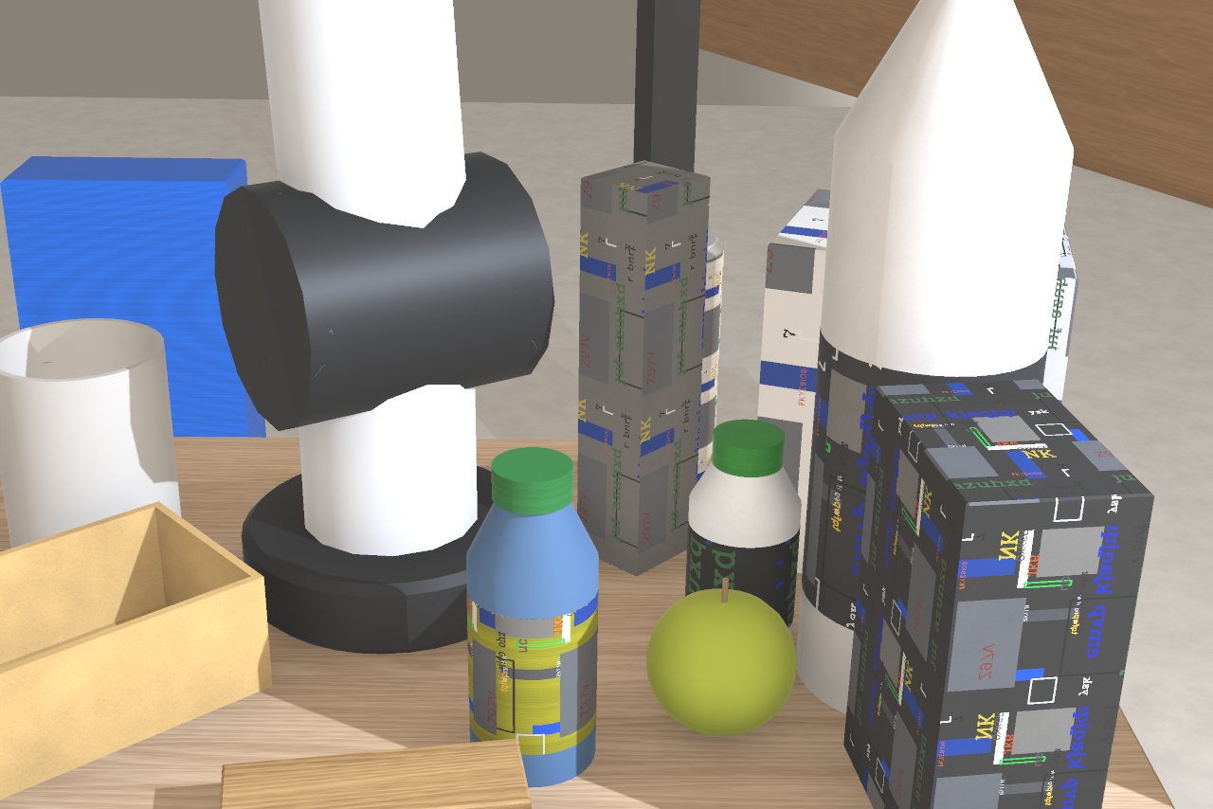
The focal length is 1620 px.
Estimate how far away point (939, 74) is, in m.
0.571
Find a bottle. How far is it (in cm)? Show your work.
Pixel: (534, 619)
Edge pixels: (532, 447), (532, 786)
Size in the image = 786 - 447 = 339 px
Physical size ~ 13.1 cm
Distance from the camera = focal length * physical size / size in the image = 1620 * 13.1 / 339 = 62.6 cm
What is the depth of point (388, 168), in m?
0.650
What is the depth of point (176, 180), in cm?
190.4
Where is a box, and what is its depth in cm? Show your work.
Pixel: (641, 358)
Edge pixels: (629, 572), (646, 161)
Size in the image = sqrt((646 - 629)**2 + (572 - 161)**2) = 411 px
Physical size ~ 19.4 cm
Distance from the camera = focal length * physical size / size in the image = 1620 * 19.4 / 411 = 76.5 cm
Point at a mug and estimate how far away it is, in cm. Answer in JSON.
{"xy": [83, 424], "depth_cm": 69.7}
